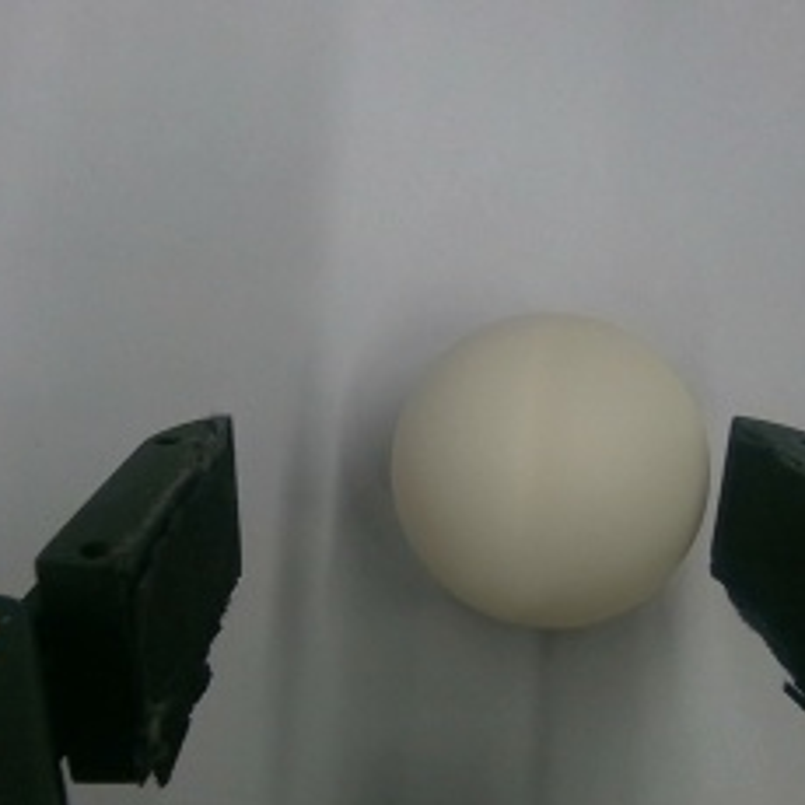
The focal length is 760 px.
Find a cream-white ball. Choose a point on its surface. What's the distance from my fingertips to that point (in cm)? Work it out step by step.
Where the fingertips would meet: at (477, 470), depth ≈ 11.4 cm
Cream-white ball: at (547, 474), depth ≈ 8.5 cm
Ahead = object depth - fingertip depth = 8.5 - 11.4 = -2.9 cm
Right of the fingertips ≈ 0.5 cm
Down from the fingertips ≈ -0.1 cm
Straight-line distance = √(ahead² + right² + down²) = √((-2.9)² + 0.5² + (-0.1)²) = 2.9 cm
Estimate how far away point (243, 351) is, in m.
0.13
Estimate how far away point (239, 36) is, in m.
0.13
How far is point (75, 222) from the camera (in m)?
0.13
